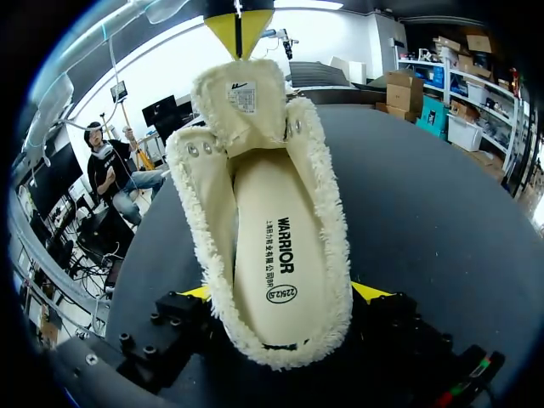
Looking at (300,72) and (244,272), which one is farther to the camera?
(300,72)

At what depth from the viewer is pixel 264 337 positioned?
0.070 m

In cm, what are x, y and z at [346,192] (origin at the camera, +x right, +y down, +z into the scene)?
(6.9, -2.7, 18.8)

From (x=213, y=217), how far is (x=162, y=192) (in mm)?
241

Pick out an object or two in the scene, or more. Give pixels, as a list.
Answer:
- tongue [246, 98]

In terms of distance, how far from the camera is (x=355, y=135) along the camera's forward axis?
12.86 inches

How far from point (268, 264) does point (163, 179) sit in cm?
191.5

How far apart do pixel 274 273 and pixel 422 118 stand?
5.718 ft

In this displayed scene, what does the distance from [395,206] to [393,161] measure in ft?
0.385

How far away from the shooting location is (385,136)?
1.057 feet

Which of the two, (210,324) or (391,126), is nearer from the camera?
(210,324)

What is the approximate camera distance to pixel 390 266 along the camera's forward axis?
11.6 cm

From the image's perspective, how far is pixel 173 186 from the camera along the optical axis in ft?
0.870

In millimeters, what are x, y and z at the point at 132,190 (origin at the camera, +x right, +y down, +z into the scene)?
(-1446, -252, 1232)

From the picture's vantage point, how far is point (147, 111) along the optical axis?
1.668 metres

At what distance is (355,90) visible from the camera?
1405 mm

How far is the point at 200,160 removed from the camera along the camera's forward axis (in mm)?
99

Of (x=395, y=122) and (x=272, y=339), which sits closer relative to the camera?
(x=272, y=339)
